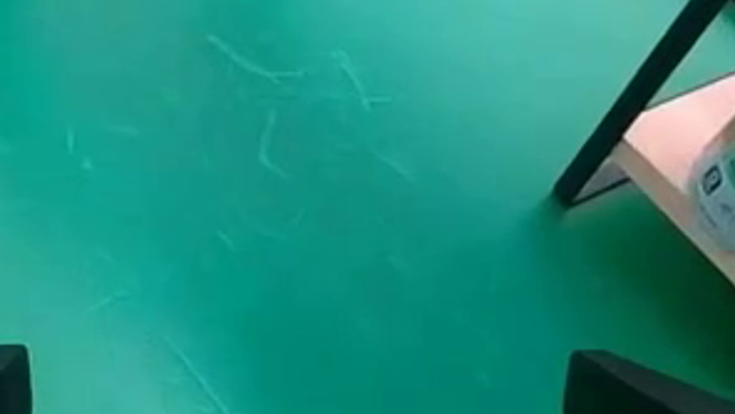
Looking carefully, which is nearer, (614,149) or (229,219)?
(229,219)

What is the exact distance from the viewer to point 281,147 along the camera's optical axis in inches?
13.74

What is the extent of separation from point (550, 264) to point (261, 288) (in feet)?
0.42

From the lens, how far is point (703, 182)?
325 millimetres

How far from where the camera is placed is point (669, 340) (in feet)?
1.14

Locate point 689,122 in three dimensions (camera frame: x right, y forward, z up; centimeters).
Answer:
(13.2, 36.5, 3.5)

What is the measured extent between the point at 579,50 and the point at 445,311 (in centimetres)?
20.5

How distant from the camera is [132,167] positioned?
0.32 m

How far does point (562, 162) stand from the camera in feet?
1.31

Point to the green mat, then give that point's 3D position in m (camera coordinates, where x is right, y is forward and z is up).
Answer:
(167, 167), at (-0.082, 0.322, 0.016)

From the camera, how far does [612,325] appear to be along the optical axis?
34.3cm

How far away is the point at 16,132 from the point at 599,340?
9.74 inches

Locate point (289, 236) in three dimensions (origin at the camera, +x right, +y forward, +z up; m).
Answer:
(-0.032, 0.319, -0.012)

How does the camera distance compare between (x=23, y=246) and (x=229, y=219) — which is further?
(x=229, y=219)

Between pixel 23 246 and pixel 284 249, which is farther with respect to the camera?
pixel 284 249

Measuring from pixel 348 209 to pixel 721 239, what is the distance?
139 mm

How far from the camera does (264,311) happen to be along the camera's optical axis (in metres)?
0.29

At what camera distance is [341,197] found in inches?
13.46
